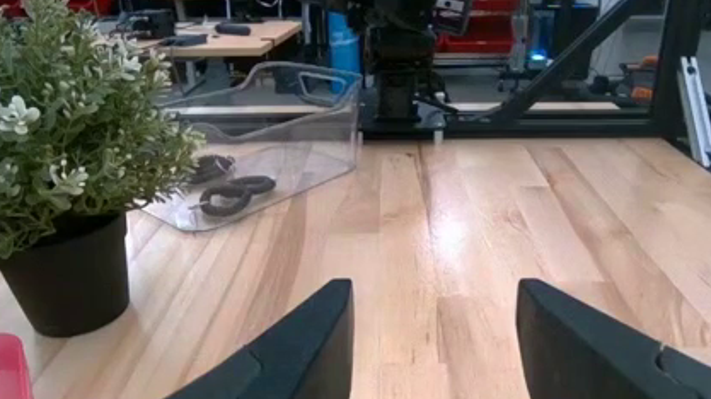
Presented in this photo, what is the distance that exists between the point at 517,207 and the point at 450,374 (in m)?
0.257

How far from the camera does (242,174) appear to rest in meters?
0.658

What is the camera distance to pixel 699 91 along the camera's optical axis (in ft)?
2.248

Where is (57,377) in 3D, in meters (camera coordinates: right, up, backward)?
(-0.193, -0.116, -0.366)

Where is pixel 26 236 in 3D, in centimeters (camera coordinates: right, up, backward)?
(-19.1, -2.1, -33.1)

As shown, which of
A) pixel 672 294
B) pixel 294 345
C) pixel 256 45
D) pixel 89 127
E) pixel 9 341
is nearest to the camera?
pixel 294 345

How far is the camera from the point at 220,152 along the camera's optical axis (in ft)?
2.411

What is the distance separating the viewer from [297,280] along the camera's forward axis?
1.485ft

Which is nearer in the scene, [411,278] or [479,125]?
[411,278]

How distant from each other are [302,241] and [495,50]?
4569mm

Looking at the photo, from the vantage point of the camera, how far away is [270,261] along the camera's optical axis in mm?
479

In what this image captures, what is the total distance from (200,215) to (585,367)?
52.0 cm

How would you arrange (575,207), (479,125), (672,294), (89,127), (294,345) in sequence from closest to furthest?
(294,345) < (89,127) < (672,294) < (575,207) < (479,125)

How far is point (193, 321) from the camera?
1.348 ft

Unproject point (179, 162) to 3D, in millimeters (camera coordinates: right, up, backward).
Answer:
(-115, 24, -371)

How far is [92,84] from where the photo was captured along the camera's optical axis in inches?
13.11

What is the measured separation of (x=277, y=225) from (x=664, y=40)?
560 mm

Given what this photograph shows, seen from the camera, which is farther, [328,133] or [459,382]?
[328,133]

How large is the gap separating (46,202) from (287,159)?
39.4 centimetres

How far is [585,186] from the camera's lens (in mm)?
602

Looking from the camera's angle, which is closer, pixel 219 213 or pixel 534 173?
pixel 219 213

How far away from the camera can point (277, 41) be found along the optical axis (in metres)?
2.184
